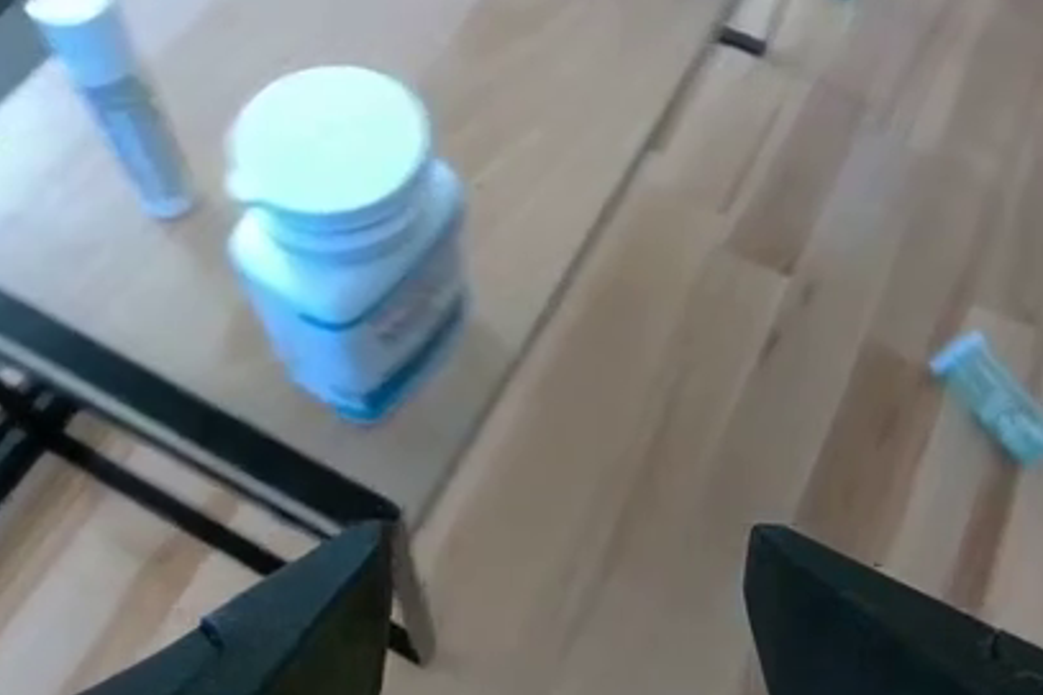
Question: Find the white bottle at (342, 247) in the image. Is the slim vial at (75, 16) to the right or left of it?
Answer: left

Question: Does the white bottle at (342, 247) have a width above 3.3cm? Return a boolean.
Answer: True

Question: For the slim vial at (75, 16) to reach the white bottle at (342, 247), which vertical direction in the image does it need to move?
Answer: down

